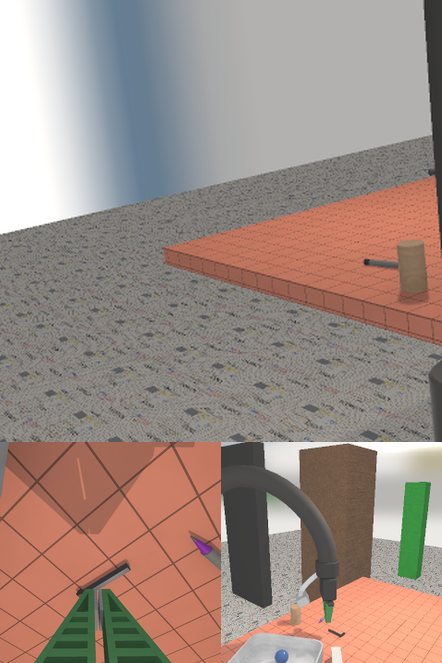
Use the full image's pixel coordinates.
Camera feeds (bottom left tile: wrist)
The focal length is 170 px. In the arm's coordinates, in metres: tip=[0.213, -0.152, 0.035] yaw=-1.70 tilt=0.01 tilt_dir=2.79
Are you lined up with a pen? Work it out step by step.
Pen: pixel (217, 560)
Going straight down, the gripper lands at: (95, 556)
Offset right in the picture ≈ 0.093 m
Offset up in the picture ≈ 0.002 m
Picture right, in the arm's axes = (cos(yaw), sin(yaw)) = (cos(-1.70), sin(-1.70)) = (-0.129, -0.992)
Picture up, in the arm's axes = (-sin(yaw), cos(yaw)) = (0.992, -0.129)
Move = offset right × picture right + offset up × picture up = 0.093 × (-0.129, -0.992) + 0.002 × (0.992, -0.129) = (-0.010, -0.093) m
Target = tip + move = (0.213, -0.152) + (-0.010, -0.093) = (0.203, -0.245) m
Distance to move = √((-0.010)² + (-0.093)²) = 0.094 m
Lined up (within 0.02 m)? 0.094 ≥ 0.02, so no
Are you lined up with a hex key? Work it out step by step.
Hex key: pixel (106, 578)
Going straight down, the gripper lands at: (95, 556)
Offset right in the picture ≈ 0.010 m
Offset up in the picture ≈ -0.018 m
Picture right, in the arm's axes = (cos(yaw), sin(yaw)) = (cos(-1.70), sin(-1.70)) = (-0.129, -0.992)
Picture up, in the arm's axes = (-sin(yaw), cos(yaw)) = (0.992, -0.129)
Move = offset right × picture right + offset up × picture up = 0.010 × (-0.129, -0.992) + (-0.018) × (0.992, -0.129) = (-0.019, -0.008) m
Target = tip + move = (0.213, -0.152) + (-0.019, -0.008) = (0.194, -0.160) m
Distance to move = √((-0.019)² + (-0.008)²) = 0.021 m
Lined up (within 0.02 m)? 0.021 ≥ 0.02, so no
